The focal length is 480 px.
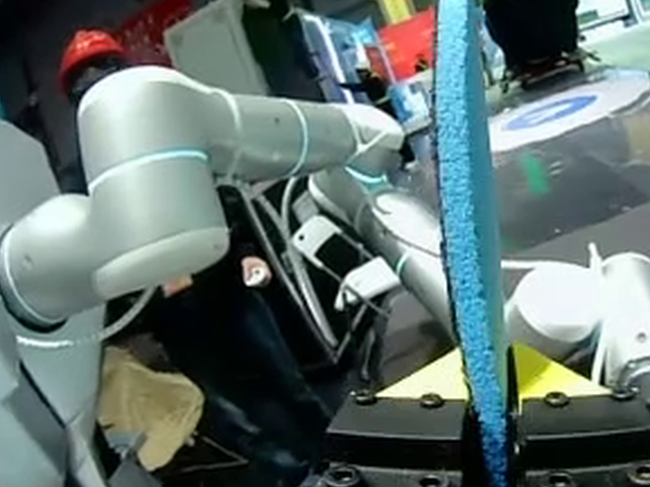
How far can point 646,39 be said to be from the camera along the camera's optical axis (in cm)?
567.2

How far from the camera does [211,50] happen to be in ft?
16.239

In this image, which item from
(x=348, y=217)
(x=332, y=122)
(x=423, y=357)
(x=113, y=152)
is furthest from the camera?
(x=423, y=357)

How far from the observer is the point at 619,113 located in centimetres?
401.1

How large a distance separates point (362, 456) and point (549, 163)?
4.342 metres

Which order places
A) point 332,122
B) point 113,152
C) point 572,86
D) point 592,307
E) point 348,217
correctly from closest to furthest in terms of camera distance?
1. point 113,152
2. point 592,307
3. point 332,122
4. point 348,217
5. point 572,86

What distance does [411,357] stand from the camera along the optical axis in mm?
828

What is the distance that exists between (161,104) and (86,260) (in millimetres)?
155

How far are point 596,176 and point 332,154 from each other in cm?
317.9

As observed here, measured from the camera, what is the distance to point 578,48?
592.8 cm

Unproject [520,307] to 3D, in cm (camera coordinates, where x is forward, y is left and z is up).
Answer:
(49.2, -21.0, -7.5)

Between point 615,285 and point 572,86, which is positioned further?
point 572,86

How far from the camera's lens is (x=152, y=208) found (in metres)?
0.393

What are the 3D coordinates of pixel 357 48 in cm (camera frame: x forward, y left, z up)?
(681.9, -38.5, 291.2)

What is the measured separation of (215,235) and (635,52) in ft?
24.373

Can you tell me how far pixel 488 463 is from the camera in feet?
0.295

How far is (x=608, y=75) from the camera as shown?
528.3 centimetres

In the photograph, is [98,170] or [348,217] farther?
[348,217]

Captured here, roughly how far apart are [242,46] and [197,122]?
496.4cm

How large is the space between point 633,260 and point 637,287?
0.173 ft

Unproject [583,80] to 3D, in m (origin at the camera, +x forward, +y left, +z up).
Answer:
(5.700, -3.546, 2.301)

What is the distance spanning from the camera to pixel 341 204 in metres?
0.724

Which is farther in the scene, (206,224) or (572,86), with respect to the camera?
(572,86)
